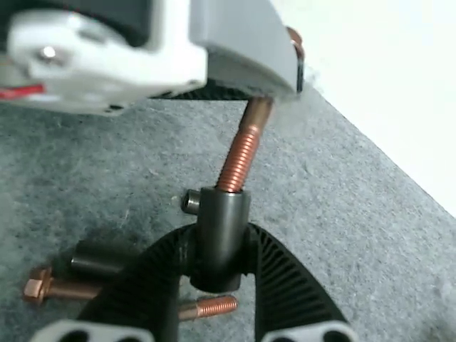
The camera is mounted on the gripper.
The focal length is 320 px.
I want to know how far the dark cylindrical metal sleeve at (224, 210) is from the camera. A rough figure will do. Approx. 0.11m
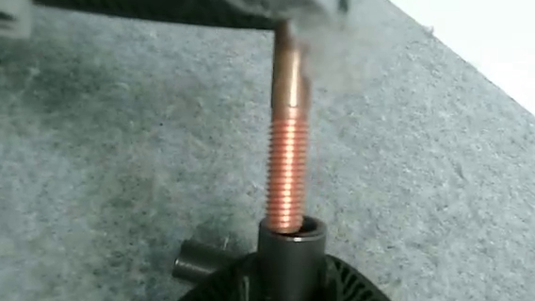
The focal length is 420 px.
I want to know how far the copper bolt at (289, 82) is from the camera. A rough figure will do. Approx. 0.11m
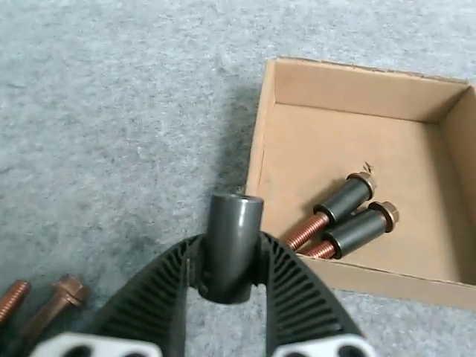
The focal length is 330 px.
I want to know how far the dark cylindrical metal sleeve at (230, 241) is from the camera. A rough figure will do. Approx. 0.10m
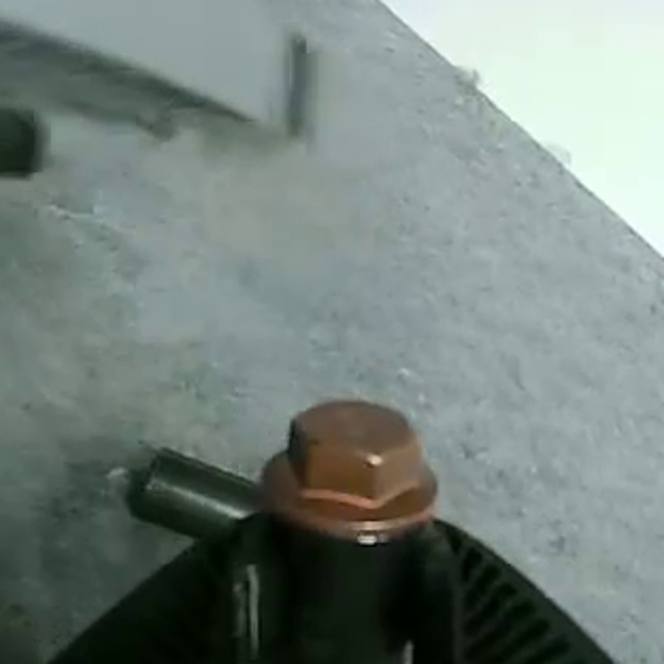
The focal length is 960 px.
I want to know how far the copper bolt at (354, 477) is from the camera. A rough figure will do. Approx. 0.11m
